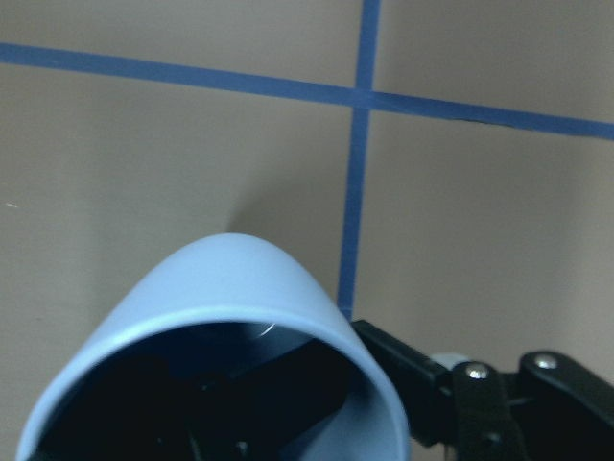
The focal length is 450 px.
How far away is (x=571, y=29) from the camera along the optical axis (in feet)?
0.814

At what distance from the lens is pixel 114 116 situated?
0.234m

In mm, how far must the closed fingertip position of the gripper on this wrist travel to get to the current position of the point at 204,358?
71

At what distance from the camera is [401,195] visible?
251 mm

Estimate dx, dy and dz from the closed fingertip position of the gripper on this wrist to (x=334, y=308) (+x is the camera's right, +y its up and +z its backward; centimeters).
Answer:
(-0.5, 1.2, 0.8)

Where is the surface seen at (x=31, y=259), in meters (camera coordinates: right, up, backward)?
(-0.151, -0.016, -0.239)

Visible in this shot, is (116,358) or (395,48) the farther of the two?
(395,48)

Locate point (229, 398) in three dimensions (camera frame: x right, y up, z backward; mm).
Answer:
(-20, -40, -106)

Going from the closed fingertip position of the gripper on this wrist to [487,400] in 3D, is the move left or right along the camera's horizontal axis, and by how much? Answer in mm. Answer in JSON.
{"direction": "right", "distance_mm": 27}

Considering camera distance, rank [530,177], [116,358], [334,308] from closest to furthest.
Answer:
[116,358] < [334,308] < [530,177]

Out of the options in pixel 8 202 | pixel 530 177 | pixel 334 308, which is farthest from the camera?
pixel 530 177

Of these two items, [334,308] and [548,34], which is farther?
[548,34]

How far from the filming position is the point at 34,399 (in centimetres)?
24.7

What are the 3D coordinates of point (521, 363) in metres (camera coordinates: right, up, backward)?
(0.054, -0.035, -0.116)

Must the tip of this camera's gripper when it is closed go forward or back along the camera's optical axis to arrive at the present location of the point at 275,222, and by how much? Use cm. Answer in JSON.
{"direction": "forward", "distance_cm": 8.7}

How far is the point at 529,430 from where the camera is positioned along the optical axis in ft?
0.326

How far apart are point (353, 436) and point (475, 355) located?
152 millimetres

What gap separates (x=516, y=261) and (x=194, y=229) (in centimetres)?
18.5

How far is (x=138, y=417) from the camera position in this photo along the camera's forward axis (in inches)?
3.77

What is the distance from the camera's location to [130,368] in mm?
109

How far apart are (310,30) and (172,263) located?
151 mm

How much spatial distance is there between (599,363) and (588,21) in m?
0.200

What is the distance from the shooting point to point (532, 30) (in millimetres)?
247

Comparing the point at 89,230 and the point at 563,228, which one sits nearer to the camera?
the point at 89,230

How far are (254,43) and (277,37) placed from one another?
12mm

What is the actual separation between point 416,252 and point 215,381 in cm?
16.9

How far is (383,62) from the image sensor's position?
0.241 metres
